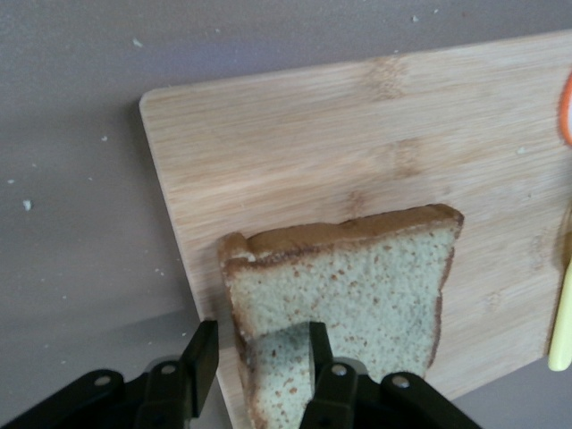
What is the depth value of the spot at pixel x=515, y=202? ~19.7 cm
i need the depth for the spot at pixel x=355, y=340 ~16.8 cm
Find the real distance, not the image one, between the wooden cutting board at pixel x=295, y=151 and the spot at pixel x=515, y=202. ~14.0 cm
Which one is more distant from the lens: the spot at pixel x=525, y=372 or the spot at pixel x=149, y=301? the spot at pixel x=525, y=372
